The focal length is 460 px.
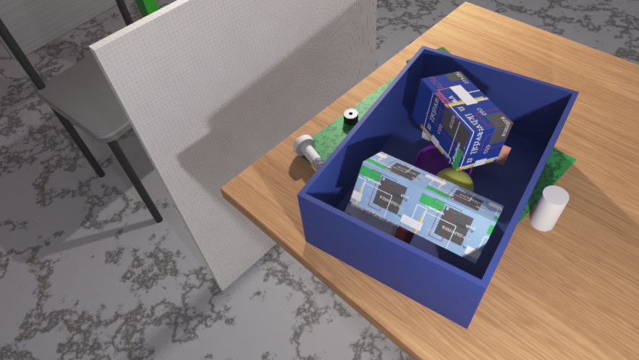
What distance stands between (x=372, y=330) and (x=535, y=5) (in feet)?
6.492

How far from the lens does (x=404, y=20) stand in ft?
7.991

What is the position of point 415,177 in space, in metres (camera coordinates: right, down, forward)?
(0.129, -0.004, 0.622)

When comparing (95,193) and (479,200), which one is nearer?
(479,200)

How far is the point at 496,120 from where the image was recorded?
63.8 cm

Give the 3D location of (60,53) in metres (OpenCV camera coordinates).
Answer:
(-1.401, -0.685, 2.489)

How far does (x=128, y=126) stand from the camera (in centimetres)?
140.1

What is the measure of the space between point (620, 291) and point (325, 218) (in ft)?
1.351

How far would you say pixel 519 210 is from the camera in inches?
22.68

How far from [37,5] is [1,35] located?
13.9 centimetres

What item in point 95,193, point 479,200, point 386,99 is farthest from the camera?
point 95,193

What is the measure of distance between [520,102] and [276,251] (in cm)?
103.7

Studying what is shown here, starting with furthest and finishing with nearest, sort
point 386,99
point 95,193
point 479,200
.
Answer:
point 95,193 > point 386,99 > point 479,200

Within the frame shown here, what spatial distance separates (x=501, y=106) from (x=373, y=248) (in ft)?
1.233

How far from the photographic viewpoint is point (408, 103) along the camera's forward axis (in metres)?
0.845

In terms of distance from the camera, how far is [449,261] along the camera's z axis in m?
0.669

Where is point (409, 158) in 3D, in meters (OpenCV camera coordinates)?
(0.155, -0.036, 0.798)

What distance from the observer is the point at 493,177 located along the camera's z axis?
75.8cm

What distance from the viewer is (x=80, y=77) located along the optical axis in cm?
155.7

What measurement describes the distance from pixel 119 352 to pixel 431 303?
1.167m

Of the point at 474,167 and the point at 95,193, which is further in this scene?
the point at 95,193

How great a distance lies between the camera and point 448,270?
534 millimetres
